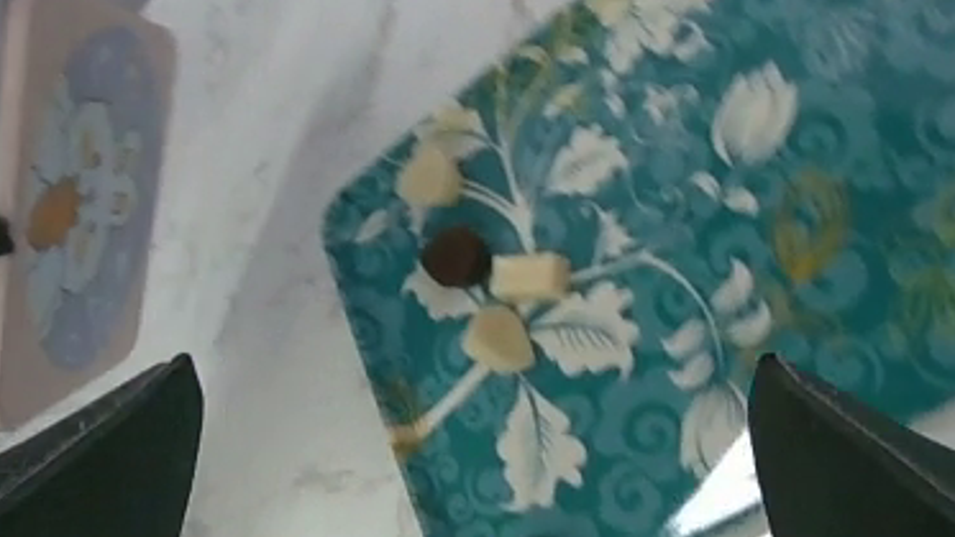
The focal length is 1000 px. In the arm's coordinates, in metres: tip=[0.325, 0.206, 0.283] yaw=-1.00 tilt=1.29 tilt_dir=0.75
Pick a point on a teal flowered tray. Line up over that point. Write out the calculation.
Teal flowered tray: pixel (894, 108)
Going straight down, the gripper lands at: (884, 533)
Gap right in the image ≈ 0.029 m
Gap up in the image ≈ 0.168 m
Image right, in the arm's axes = (cos(yaw), sin(yaw)) = (cos(-1.00), sin(-1.00)) = (0.540, -0.841)
Image up, in the arm's axes = (-sin(yaw), cos(yaw)) = (0.841, 0.540)
Move = gap right × image right + gap up × image up = 0.029 × (0.540, -0.841) + 0.168 × (0.841, 0.540) = (0.157, 0.066) m
New position = tip + move = (0.325, 0.206) + (0.157, 0.066) = (0.482, 0.272) m
Length of the move = √(0.157² + 0.066²) = 0.170 m
Lined up before moving (within 0.02 m)? 0.170 ≥ 0.02, so no
